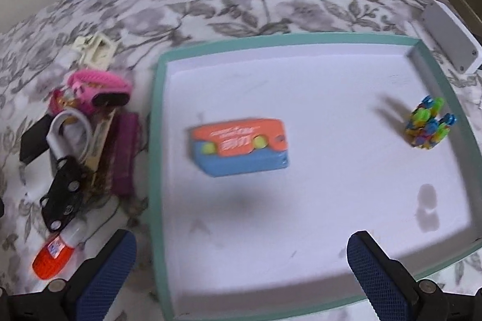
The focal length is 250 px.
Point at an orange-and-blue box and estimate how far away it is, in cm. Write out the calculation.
Location: (241, 144)
Edges: (192, 152), (287, 141)
Apparent size = √((287 − 192)² + (152 − 141)²) = 96 px
True size ≈ 7.3 cm
Depth = focal length × true size ÷ apparent size = 250 × 7.3 ÷ 96 = 19.0 cm
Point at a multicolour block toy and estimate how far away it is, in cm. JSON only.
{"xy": [428, 124], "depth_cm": 17.0}
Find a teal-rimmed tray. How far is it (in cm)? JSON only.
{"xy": [453, 97], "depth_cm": 19.2}
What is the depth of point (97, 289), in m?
0.069
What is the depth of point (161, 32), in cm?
28.6
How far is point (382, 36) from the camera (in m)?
0.223
